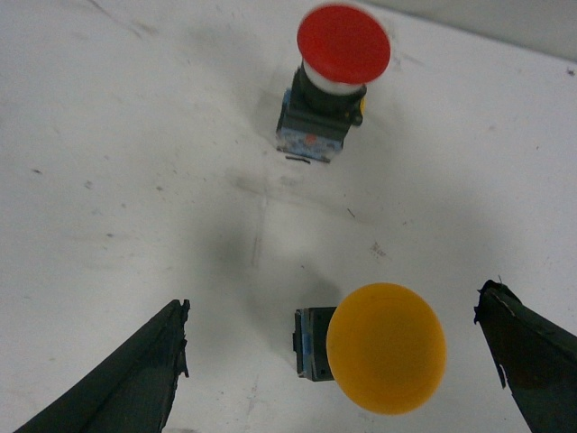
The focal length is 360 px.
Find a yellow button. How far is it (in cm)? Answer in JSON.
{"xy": [387, 346], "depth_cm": 10.7}
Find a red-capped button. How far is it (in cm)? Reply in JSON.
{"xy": [343, 43], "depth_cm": 14.3}
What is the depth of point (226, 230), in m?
0.19
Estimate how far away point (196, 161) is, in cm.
19.7
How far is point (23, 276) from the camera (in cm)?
16.6
